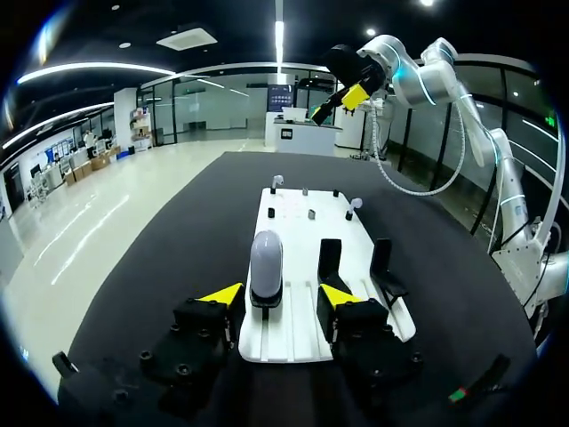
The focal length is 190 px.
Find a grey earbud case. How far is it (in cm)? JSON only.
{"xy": [265, 265], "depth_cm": 12.8}
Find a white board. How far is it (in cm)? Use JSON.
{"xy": [293, 342], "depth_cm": 12.0}
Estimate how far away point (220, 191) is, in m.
0.36
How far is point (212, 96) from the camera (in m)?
3.93
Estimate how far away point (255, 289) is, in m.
0.13
